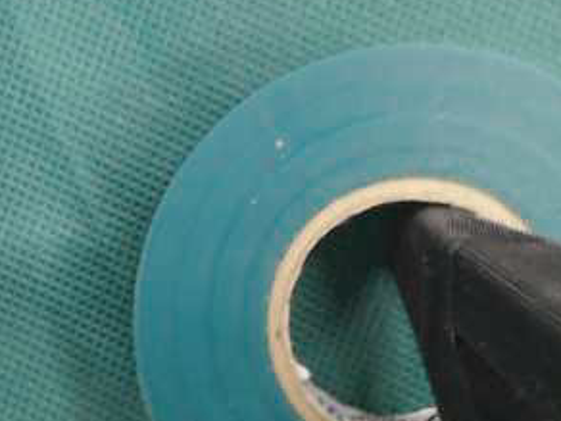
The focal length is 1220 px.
Operator: The point at 339,202 is how far from the camera, in cm? Round it. Tell me briefly.
Robot: That's 16 cm.
Operator: distance from camera to the point at 218,243, in cm? Round it. Tell me briefly.
Robot: Roughly 16 cm.
Operator: I want to know how far the point at 352,106 is from the camera. In cm, please. Round it. Tell me briefly.
Robot: Roughly 16 cm from the viewpoint.
Operator: What depth would a depth sensor at the camera report for the point at 312,148, in cm? Round it. Tell me briefly.
Robot: The point at 312,148 sits about 16 cm away.
Operator: What's the depth to the point at 467,402, in cm? Round it. Tell me briefly.
Robot: Maybe 14 cm.
